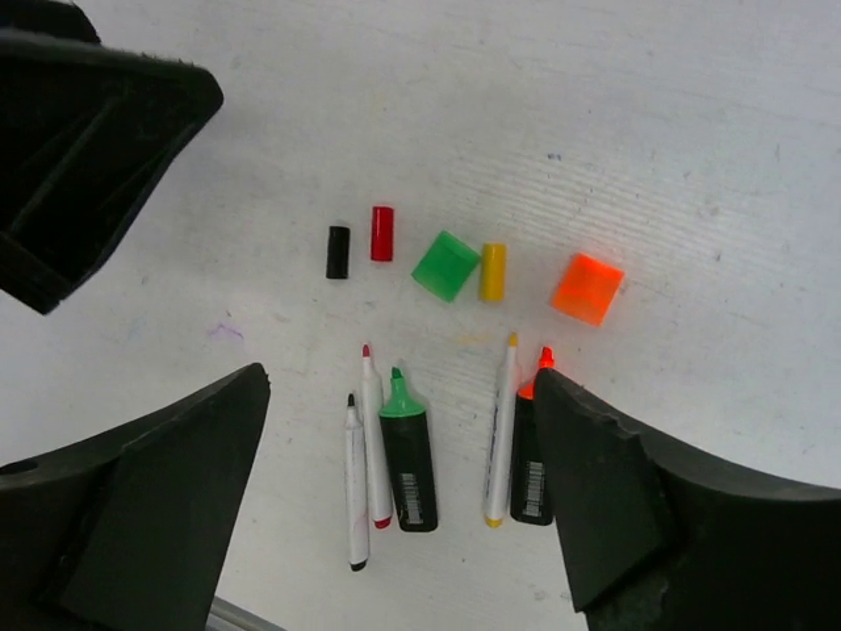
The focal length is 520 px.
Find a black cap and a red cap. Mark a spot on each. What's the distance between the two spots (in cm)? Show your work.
Black cap: pixel (339, 235), depth ≈ 29.4 cm
Red cap: pixel (384, 213), depth ≈ 28.6 cm
Gap across the image ≈ 2.8 cm
Depth gap = 29.4 - 28.6 = 0.8 cm
Total distance = √(gap across the image² + depth gap²) = √(2.8² + 0.8²) = 2.9 cm
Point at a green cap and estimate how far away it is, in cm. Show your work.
Pixel: (448, 263)
Edge pixels: (430, 290), (462, 243)
Size in pixels = √((462 - 430)² + (290 - 243)²) = 57 px
True size ≈ 3.0 cm
Depth = focal length × true size / size in pixels = 520 × 3.0 / 57 = 27.4 cm
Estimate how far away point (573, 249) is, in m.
0.271
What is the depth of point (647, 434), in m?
0.097
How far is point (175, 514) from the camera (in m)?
0.098
